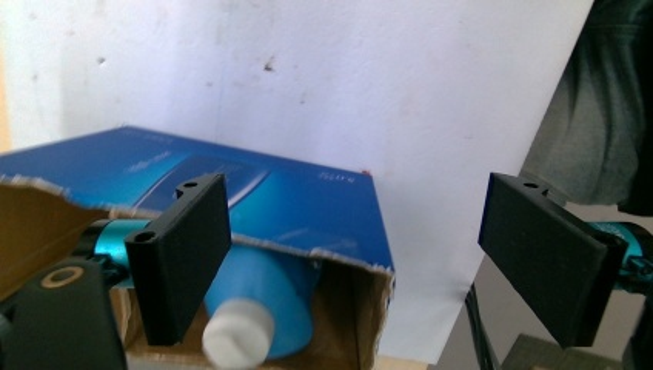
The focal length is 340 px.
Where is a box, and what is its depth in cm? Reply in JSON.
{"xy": [305, 211], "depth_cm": 22.4}
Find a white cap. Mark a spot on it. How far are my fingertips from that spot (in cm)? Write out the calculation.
Where the fingertips would meet: pixel (355, 207), depth: about 11.4 cm
White cap: pixel (239, 330), depth: about 15.3 cm
Ahead = object depth - fingertip depth = 15.3 - 11.4 = 3.9 cm
Right of the fingertips: about -5.0 cm
Down from the fingertips: about 5.9 cm
Straight-line distance = sqrt(ahead^2 + right^2 + down^2) = sqrt(3.9^2 + (-5.0)^2 + 5.9^2) = 8.7 cm
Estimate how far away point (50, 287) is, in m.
0.059
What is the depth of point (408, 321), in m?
0.398
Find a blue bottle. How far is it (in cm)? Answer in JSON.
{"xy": [257, 301], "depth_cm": 16.9}
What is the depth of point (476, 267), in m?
0.369
